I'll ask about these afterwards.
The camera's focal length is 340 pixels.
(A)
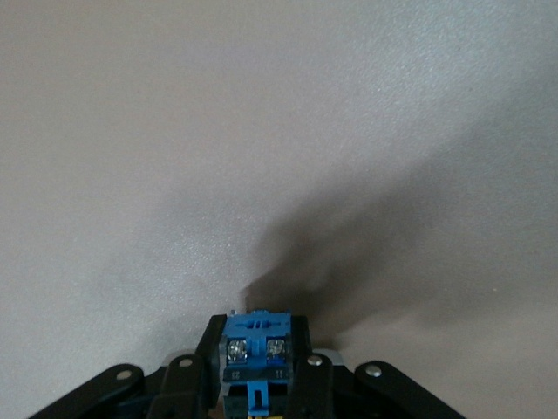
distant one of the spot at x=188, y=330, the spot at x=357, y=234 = The spot at x=188, y=330
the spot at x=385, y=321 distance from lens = 15.9 cm
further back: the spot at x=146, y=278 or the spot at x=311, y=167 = The spot at x=146, y=278
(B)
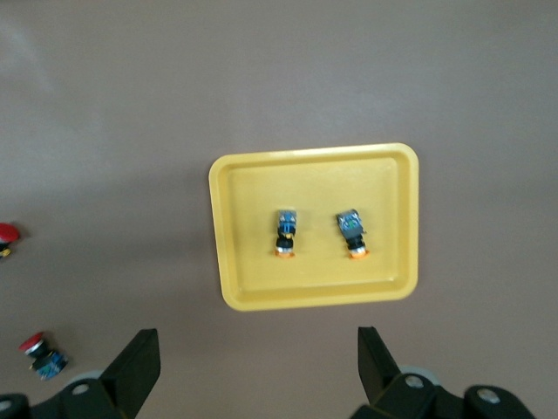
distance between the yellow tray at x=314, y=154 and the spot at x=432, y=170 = 20.2 cm
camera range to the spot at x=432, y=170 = 56.1 cm
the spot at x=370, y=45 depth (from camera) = 52.4 cm
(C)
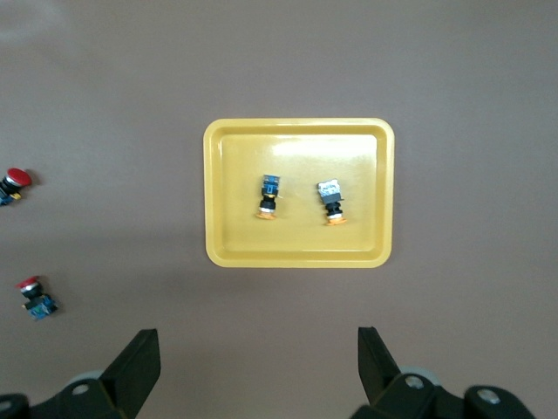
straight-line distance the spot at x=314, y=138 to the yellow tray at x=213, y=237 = 25.5 cm
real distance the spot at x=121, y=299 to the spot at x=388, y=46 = 68.7 cm
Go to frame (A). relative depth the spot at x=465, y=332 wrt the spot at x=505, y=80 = 2.2 cm
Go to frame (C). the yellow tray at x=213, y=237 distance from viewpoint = 61.7 cm
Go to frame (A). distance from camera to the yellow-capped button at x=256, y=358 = 13.7 cm
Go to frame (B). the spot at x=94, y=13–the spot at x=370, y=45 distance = 42.9 cm
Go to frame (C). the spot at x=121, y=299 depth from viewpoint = 65.9 cm
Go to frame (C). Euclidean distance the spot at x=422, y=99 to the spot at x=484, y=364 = 51.6 cm
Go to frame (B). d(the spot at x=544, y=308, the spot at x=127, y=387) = 73.6 cm
